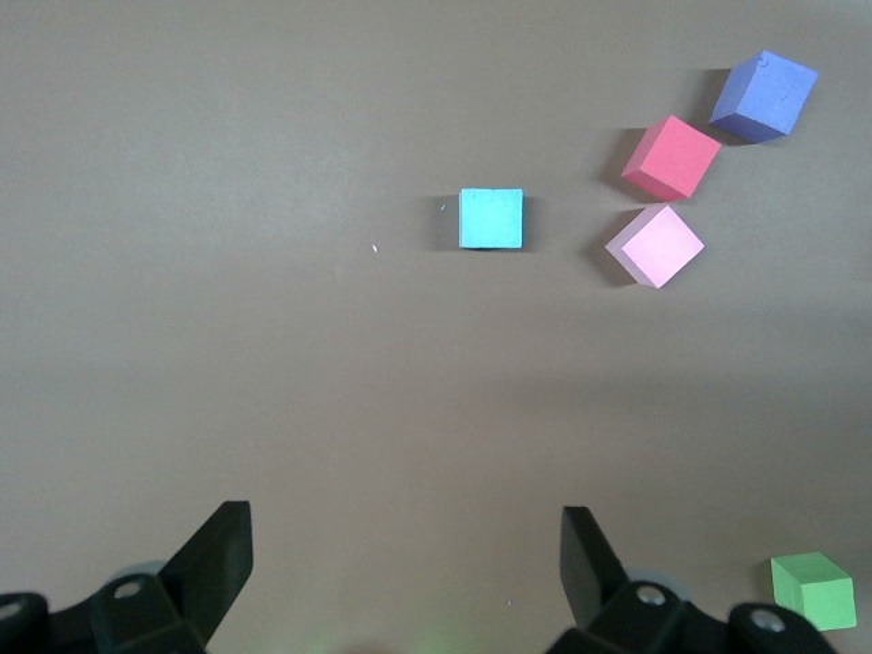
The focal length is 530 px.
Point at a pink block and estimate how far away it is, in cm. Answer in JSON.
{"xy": [673, 156], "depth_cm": 52.4}
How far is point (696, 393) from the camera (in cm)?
62.8
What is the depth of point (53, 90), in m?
0.574
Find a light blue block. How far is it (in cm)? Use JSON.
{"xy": [492, 211], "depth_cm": 53.6}
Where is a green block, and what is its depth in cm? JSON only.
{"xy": [812, 586], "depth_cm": 60.0}
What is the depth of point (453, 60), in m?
0.567
